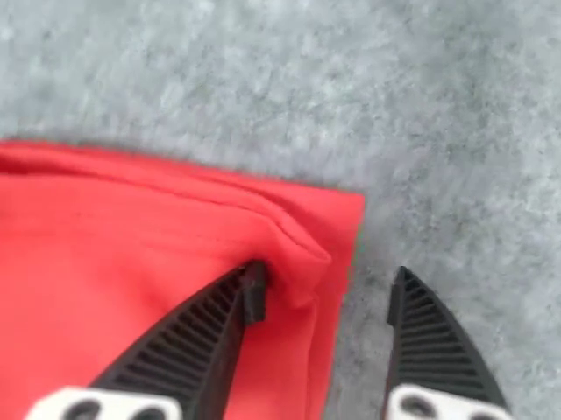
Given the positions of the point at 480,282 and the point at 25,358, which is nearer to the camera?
the point at 25,358

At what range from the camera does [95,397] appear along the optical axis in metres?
0.071

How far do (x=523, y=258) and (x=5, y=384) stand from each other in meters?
0.162

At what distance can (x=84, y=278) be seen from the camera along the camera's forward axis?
108 mm

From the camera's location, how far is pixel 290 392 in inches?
4.70

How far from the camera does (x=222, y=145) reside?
0.370 feet

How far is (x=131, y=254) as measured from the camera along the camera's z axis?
0.363 ft

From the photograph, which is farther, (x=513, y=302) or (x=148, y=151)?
(x=513, y=302)

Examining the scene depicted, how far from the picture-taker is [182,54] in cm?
10.8

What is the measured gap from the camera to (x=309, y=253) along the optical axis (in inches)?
4.51

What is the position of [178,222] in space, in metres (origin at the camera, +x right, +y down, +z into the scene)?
(-0.031, 0.003, 0.111)

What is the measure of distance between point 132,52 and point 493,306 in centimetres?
13.6

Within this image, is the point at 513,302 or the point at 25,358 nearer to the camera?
the point at 25,358

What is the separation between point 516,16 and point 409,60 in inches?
1.58

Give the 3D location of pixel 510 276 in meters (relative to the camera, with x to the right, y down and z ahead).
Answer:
(0.075, 0.022, 0.134)

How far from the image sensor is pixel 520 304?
135 millimetres

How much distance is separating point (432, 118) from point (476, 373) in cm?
7.5
